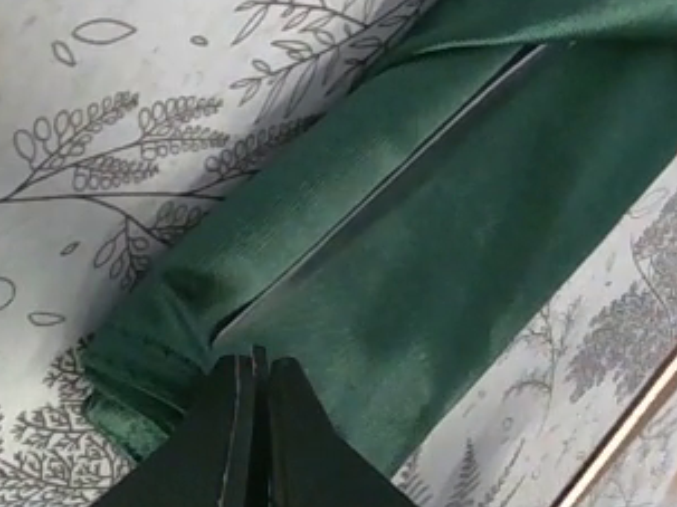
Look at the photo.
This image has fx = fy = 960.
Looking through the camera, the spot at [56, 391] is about 14.9 cm away.
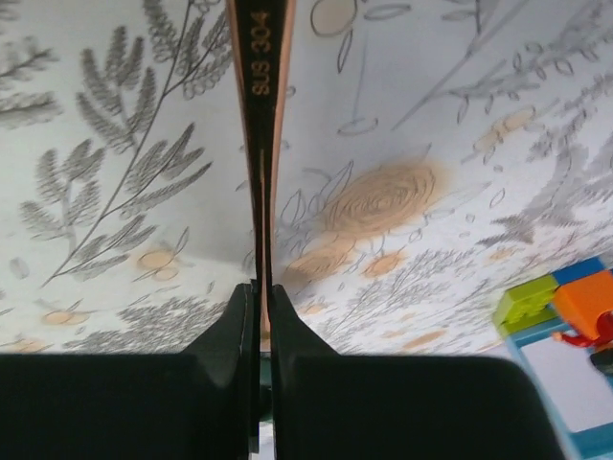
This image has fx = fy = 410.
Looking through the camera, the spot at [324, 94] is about 9.5 cm away.
